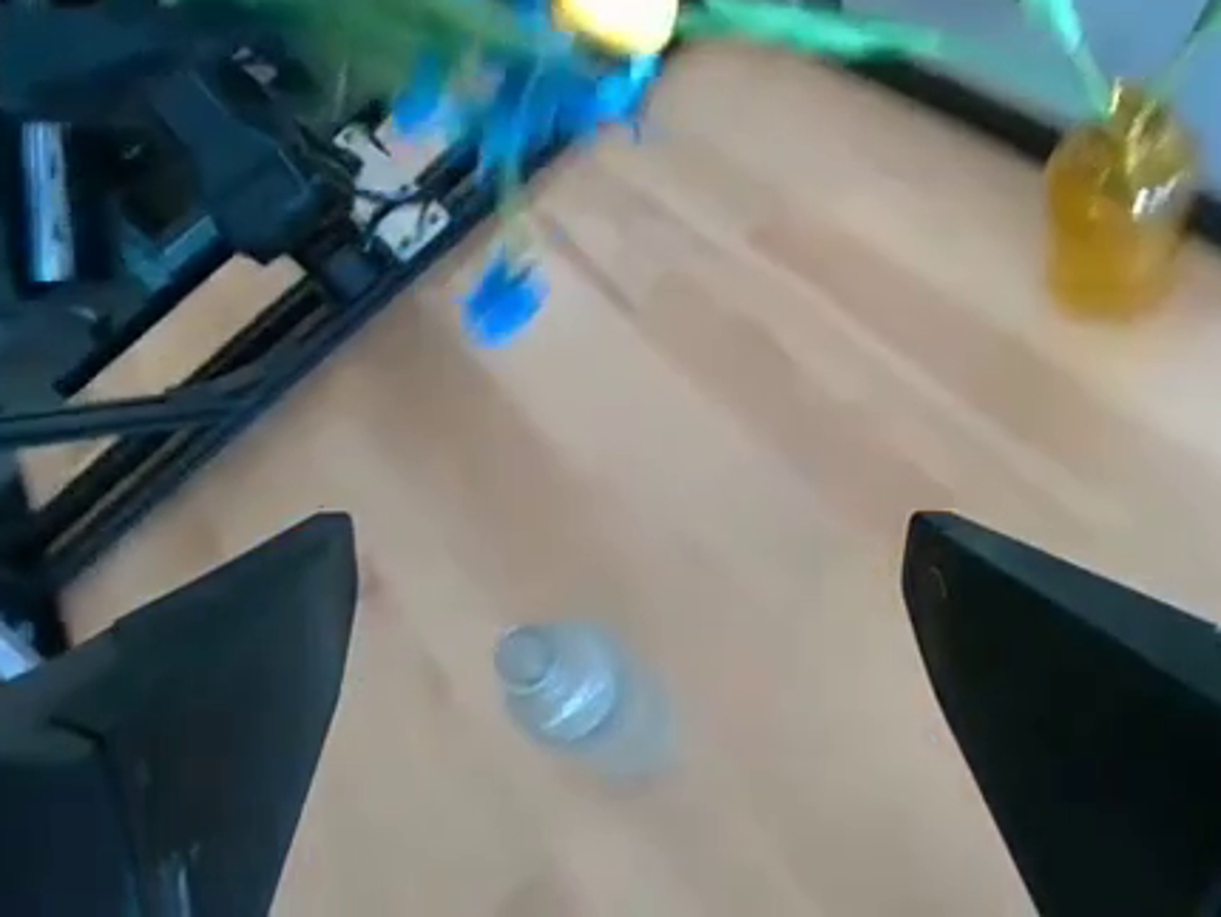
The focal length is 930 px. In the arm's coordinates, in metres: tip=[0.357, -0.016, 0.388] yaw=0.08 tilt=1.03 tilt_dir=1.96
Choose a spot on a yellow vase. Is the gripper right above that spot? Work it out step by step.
Yellow vase: pixel (1120, 214)
Going straight down, the gripper lands at: (974, 893)
Error right in the picture ≈ 0.141 m
Error up in the picture ≈ 0.275 m
Picture right, in the arm's axes = (cos(yaw), sin(yaw)) = (cos(0.08), sin(0.08)) = (0.997, 0.080)
Picture up, in the arm's axes = (-sin(yaw), cos(yaw)) = (-0.080, 0.997)
Move = error right * picture right + error up * picture up = 0.141 * (0.997, 0.080) + 0.275 * (-0.080, 0.997) = (0.119, 0.285) m
Target = tip + move = (0.357, -0.016) + (0.119, 0.285) = (0.476, 0.269) m
Length of the move = sqrt(0.119^2 + 0.285^2) = 0.309 m
Lined up (within 0.02 m)? 0.309 >= 0.02, so no
